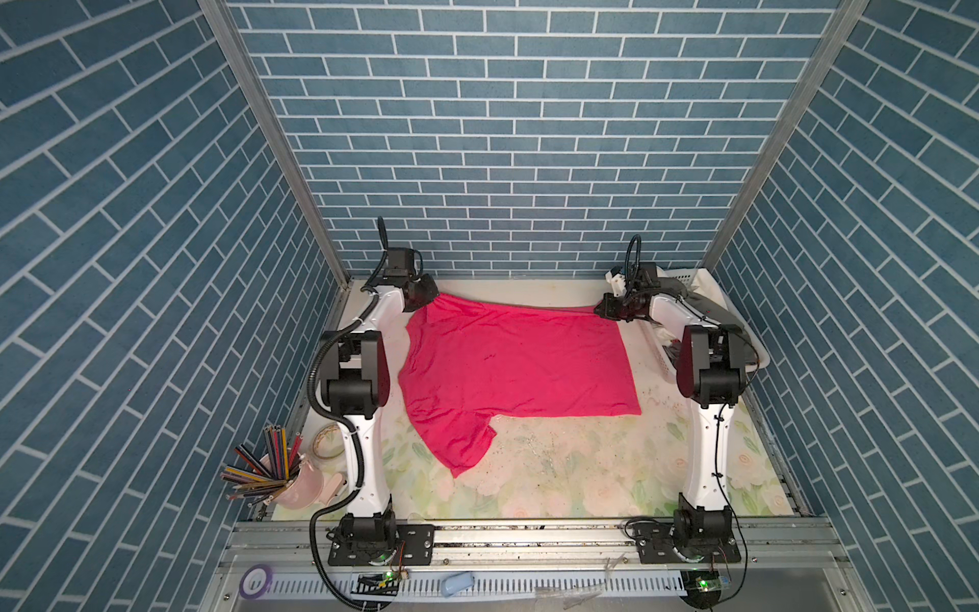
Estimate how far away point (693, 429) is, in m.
0.661
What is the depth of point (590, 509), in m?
0.803
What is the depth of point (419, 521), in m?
0.786
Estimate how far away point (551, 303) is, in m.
1.173
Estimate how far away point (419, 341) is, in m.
1.068
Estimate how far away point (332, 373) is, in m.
0.585
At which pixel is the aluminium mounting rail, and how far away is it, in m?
(769, 544), 0.772 m
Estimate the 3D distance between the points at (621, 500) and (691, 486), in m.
0.187
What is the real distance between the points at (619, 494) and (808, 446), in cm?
43.8
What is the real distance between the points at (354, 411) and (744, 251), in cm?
107.7
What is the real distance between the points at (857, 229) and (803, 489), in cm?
58.5
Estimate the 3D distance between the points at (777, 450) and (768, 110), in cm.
81.4
